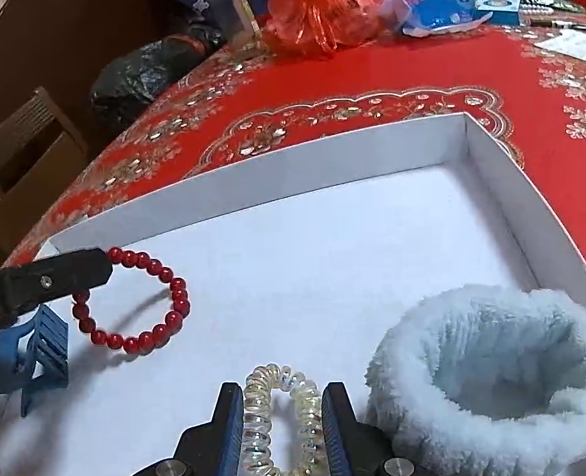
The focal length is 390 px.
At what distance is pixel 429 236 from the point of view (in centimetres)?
19.1

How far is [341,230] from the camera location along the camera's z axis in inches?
8.45

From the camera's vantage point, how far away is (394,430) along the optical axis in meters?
0.085

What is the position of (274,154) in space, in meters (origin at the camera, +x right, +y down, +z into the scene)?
(-0.011, -0.054, 0.242)

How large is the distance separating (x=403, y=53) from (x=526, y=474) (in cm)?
49.1

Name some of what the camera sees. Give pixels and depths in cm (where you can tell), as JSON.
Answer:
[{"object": "pale blue fluffy band", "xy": [496, 386]}, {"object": "white shallow box", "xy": [259, 179], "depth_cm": 25.2}, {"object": "clear spiral hair tie", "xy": [279, 431]}]

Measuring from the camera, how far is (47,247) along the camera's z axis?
0.282 metres

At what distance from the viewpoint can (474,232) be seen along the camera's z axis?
7.19 inches

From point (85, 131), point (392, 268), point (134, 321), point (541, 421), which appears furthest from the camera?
point (85, 131)

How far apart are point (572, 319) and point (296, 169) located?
0.616 ft

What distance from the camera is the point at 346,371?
0.148 metres

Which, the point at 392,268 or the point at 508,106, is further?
the point at 508,106

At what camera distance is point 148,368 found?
7.16 inches

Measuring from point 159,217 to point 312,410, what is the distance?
7.63 inches

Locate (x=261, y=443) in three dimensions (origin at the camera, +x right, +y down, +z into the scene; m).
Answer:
(-0.011, 0.070, 0.119)

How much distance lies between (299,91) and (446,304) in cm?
38.4

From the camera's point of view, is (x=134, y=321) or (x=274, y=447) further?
(x=134, y=321)

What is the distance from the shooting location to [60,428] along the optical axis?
0.167 meters
